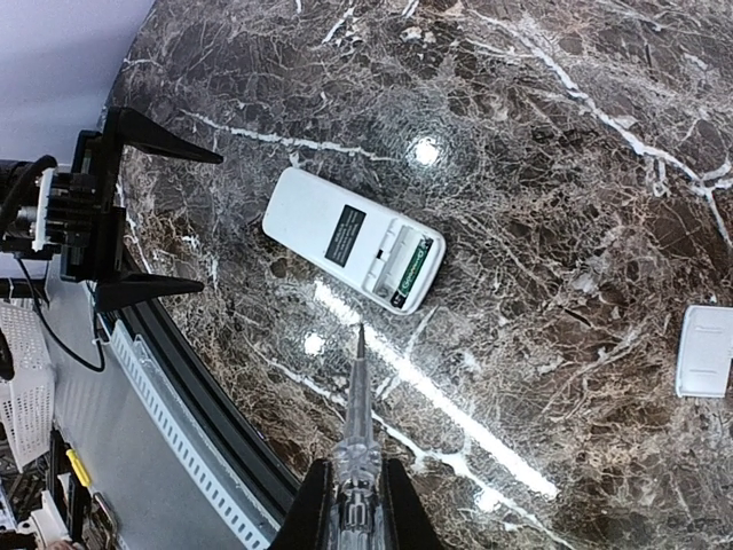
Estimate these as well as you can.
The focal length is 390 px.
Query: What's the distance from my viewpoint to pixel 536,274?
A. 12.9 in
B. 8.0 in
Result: B
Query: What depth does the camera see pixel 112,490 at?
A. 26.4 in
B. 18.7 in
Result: B
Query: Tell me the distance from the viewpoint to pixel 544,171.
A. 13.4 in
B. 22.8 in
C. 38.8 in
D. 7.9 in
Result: D
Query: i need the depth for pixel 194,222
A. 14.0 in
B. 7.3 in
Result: A
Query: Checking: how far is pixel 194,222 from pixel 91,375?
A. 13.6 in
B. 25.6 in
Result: A
